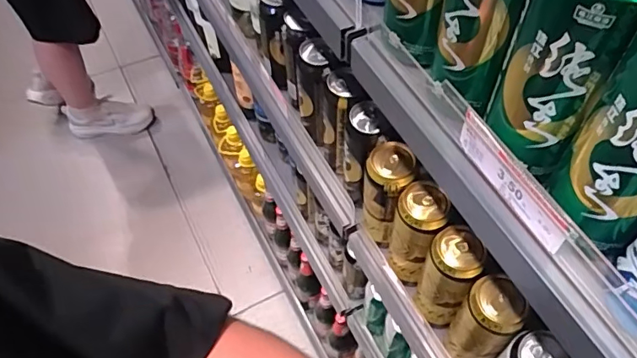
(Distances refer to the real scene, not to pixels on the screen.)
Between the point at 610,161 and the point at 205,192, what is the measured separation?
1.932 m

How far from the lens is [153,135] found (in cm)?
216.4

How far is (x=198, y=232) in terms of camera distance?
6.419 ft

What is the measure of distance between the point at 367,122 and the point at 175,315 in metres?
0.388

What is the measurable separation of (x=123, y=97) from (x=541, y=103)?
92.51 inches

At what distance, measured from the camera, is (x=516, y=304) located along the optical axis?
49.5 centimetres

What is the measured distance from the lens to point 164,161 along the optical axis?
84.57 inches

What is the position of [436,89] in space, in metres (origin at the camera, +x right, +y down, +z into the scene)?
(0.088, -0.066, 0.366)

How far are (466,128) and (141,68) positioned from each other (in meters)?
2.232

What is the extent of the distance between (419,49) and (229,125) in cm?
130.9

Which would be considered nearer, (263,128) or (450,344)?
(450,344)

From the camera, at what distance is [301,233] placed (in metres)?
1.222

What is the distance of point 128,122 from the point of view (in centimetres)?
211.8

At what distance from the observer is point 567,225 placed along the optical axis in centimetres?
28.2

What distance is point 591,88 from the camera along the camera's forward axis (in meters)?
0.264

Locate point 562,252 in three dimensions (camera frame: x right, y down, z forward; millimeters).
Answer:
(156, 47, 306)

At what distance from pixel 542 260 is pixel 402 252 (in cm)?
29.8

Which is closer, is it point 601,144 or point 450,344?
point 601,144

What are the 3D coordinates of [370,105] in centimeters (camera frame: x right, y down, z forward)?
(6.7, -9.3, 63.7)

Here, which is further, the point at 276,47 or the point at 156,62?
the point at 156,62

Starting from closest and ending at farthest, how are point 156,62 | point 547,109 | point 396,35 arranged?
point 547,109
point 396,35
point 156,62

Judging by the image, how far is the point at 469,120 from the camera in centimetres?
33.1

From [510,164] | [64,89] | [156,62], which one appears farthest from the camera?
[156,62]
